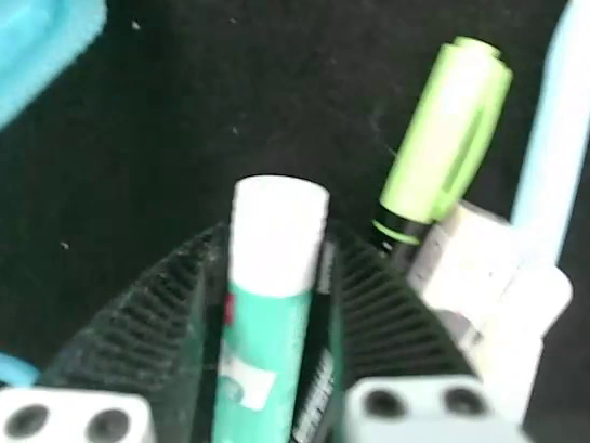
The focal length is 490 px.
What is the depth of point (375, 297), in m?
0.103
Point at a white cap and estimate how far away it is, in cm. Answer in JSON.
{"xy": [278, 210], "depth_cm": 10.9}
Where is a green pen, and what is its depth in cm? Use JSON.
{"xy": [449, 133], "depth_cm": 11.2}
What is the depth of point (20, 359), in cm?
14.0
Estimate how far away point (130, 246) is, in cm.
13.1
